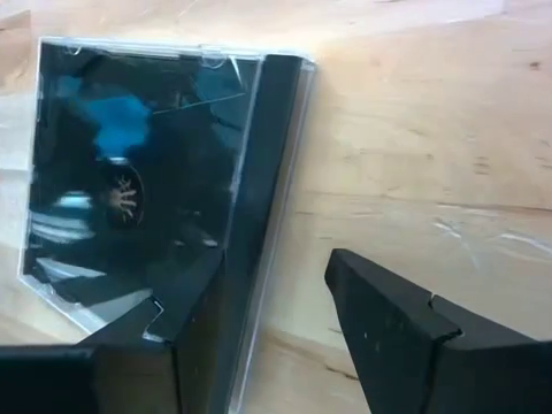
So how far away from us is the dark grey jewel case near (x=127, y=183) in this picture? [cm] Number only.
15.5
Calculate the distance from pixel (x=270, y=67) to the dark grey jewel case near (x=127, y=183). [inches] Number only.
3.1
